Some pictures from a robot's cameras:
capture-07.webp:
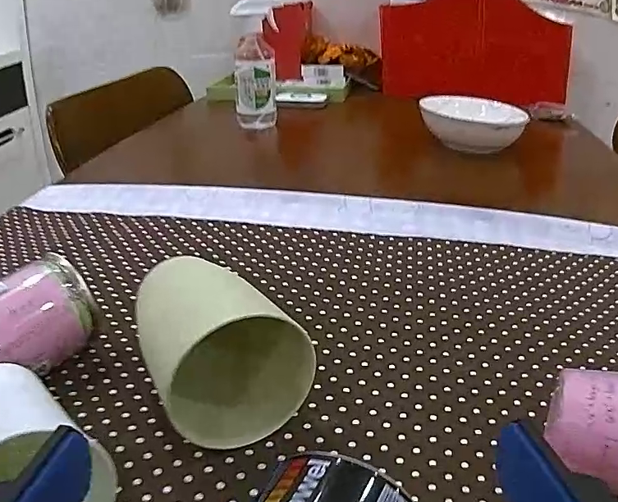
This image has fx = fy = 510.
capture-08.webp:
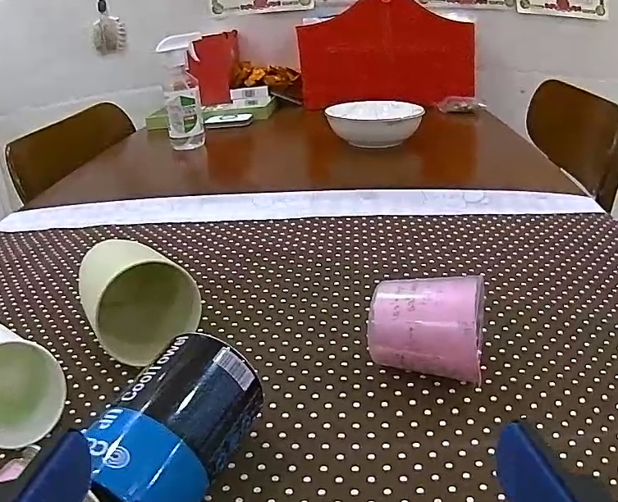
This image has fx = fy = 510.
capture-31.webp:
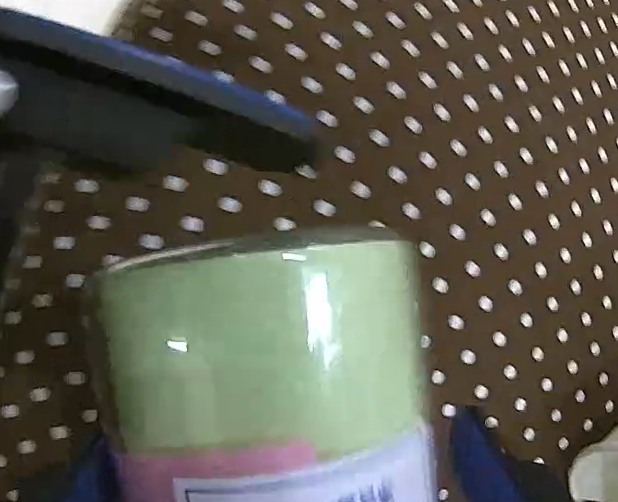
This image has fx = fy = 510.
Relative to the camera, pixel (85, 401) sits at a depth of 12.6 centimeters.
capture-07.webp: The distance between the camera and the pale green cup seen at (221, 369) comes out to 27.7 centimeters.
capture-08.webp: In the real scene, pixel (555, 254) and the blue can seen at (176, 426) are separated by 39.2 centimeters, point to point.
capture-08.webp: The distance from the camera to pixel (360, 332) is 36.8 centimeters.
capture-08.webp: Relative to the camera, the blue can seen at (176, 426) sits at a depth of 21.4 centimeters.
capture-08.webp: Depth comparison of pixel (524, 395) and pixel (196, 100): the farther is pixel (196, 100).
